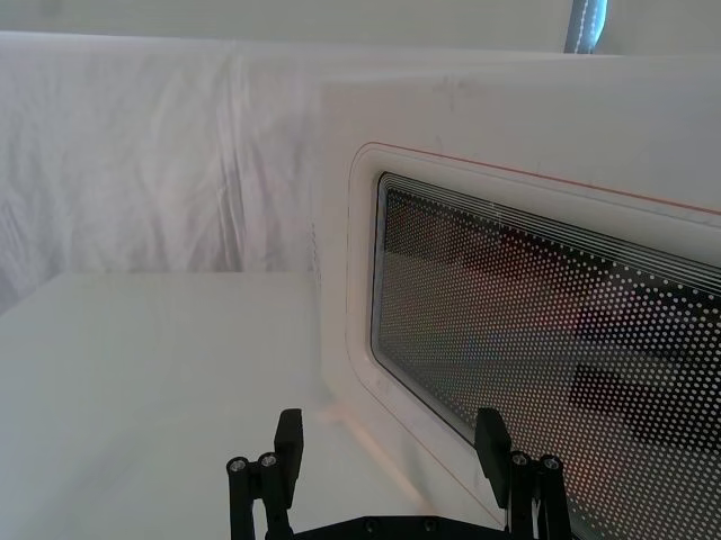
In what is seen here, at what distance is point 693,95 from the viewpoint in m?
0.116

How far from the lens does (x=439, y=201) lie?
0.220 m

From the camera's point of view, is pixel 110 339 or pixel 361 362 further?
pixel 110 339

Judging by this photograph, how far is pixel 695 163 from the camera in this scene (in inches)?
4.67

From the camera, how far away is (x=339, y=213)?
0.963 ft

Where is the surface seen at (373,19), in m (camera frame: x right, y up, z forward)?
(0.018, 0.468, 0.824)

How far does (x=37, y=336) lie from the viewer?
449 millimetres

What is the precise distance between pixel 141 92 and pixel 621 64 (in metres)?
0.614

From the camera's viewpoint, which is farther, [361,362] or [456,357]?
[361,362]

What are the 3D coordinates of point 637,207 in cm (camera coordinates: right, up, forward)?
(8.3, 1.9, 13.5)

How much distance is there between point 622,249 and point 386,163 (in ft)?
0.428

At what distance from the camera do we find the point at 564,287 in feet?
0.563

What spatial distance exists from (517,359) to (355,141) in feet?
0.500

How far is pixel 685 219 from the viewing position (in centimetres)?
12.4

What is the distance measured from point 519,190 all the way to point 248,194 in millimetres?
537

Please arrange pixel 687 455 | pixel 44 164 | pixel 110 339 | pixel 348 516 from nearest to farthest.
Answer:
1. pixel 687 455
2. pixel 348 516
3. pixel 110 339
4. pixel 44 164

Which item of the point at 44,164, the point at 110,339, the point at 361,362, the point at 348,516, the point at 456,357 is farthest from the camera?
the point at 44,164

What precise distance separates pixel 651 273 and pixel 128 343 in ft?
1.479

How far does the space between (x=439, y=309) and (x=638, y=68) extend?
0.463 ft

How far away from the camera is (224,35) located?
808 mm

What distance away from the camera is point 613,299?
15.6cm

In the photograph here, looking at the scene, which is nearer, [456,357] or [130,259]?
[456,357]

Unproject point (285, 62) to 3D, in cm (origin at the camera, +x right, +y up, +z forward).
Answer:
(-10.5, 28.1, 59.6)
